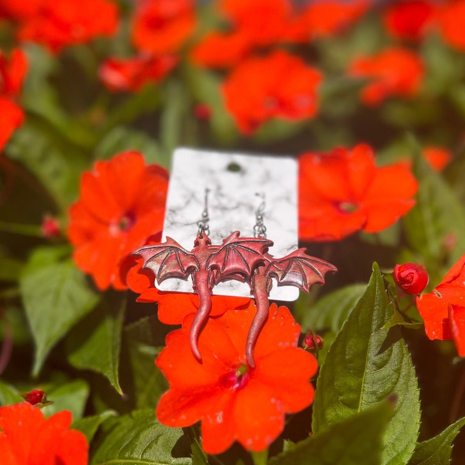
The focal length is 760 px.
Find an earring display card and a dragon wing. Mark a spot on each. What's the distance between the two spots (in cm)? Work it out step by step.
Earring display card: pixel (232, 206), depth ≈ 32.7 cm
Dragon wing: pixel (298, 269), depth ≈ 29.0 cm
Gap across the image ≈ 3.6 cm
Depth gap = 32.7 − 29.0 = 3.7 cm
Straight-line distance = √(gap across the image² + depth gap²) = √(3.6² + 3.7²) = 5.2 cm
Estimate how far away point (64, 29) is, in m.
0.471
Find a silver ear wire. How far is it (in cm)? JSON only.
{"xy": [204, 217], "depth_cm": 31.9}
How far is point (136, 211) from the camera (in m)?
0.333
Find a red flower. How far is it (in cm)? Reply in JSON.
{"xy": [236, 381], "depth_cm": 27.6}
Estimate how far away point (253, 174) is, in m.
0.345
